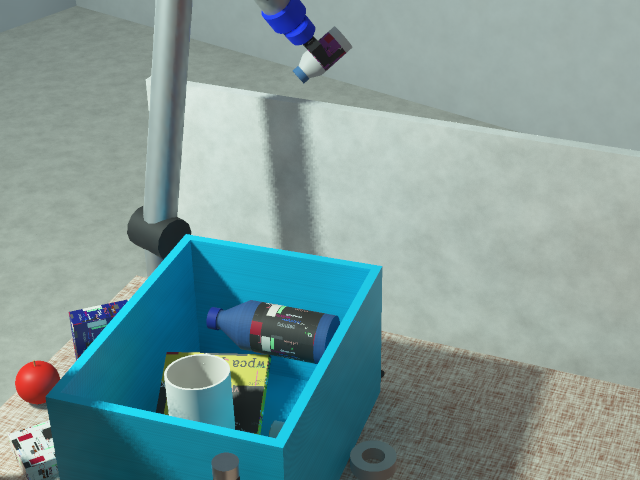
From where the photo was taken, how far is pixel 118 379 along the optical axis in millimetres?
1497

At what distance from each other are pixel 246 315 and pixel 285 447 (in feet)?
0.90

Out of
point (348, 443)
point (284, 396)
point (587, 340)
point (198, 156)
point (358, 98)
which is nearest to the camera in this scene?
point (348, 443)

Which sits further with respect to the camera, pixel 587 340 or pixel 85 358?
pixel 587 340

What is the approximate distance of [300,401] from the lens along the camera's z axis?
1.33 metres

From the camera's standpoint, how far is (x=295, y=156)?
1872mm

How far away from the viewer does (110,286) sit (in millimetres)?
3530

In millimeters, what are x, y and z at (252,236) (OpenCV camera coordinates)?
(-118, -6, 1989)

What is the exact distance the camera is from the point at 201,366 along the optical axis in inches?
58.06

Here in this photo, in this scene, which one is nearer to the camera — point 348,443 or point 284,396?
point 348,443

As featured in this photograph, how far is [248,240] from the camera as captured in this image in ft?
6.55

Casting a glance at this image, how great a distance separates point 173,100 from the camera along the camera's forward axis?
170.6 centimetres

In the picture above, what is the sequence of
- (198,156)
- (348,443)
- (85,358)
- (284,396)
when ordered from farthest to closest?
(198,156) > (284,396) > (348,443) > (85,358)

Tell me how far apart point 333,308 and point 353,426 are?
0.17m

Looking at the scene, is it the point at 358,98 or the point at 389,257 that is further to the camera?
the point at 358,98

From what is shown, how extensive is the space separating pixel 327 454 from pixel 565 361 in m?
0.57

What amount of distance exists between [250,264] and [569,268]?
506 mm

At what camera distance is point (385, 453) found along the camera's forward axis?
1550 millimetres

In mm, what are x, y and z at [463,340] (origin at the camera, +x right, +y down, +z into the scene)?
(242, 170, 1918)

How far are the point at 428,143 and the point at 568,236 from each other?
0.26 meters

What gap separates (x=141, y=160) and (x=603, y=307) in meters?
2.77

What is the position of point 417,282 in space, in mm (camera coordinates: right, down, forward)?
(163, 71, 1897)

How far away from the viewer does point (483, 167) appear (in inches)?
68.69
